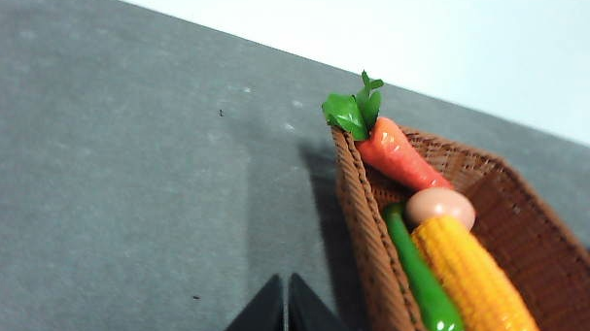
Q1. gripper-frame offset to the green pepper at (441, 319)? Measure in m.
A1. The fingertips will meet the green pepper at (441, 319) after a gripper-frame move of 0.093 meters to the right, 0.103 meters down and 0.118 meters forward.

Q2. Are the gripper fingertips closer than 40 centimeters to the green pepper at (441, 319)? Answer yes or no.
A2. yes

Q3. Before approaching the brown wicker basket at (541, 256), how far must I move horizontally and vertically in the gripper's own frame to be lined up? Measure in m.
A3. The alignment correction needed for the brown wicker basket at (541, 256) in the gripper's own frame is 0.214 meters to the right and 0.120 meters down.

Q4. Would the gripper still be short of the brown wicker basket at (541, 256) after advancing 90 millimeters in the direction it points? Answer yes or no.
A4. yes

